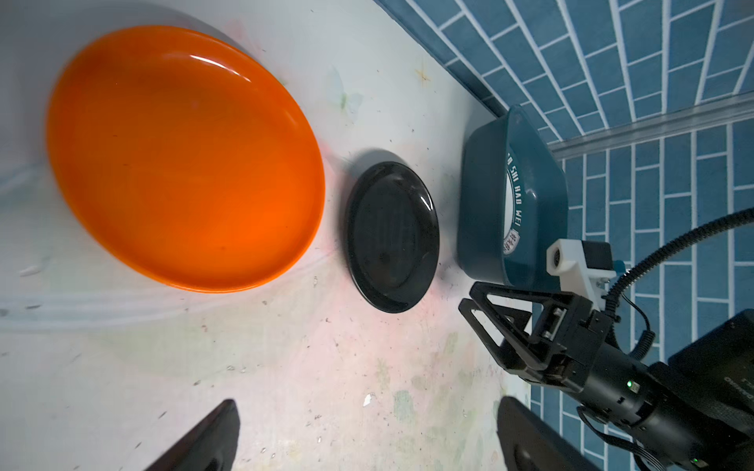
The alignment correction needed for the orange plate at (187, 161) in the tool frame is 11.7cm to the left and 6.1cm up.
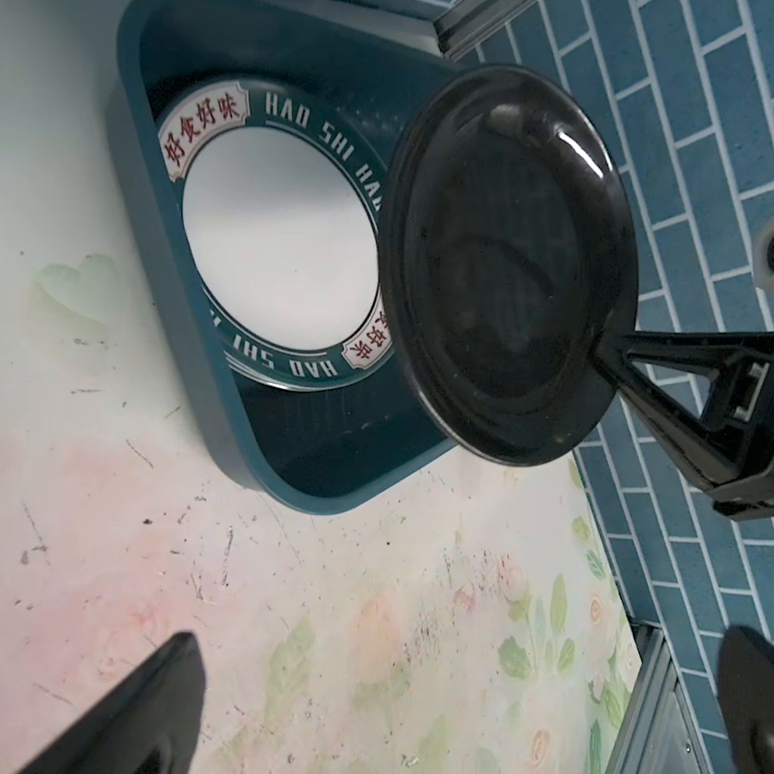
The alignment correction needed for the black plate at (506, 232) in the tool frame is 1.8cm to the right and 2.9cm up.
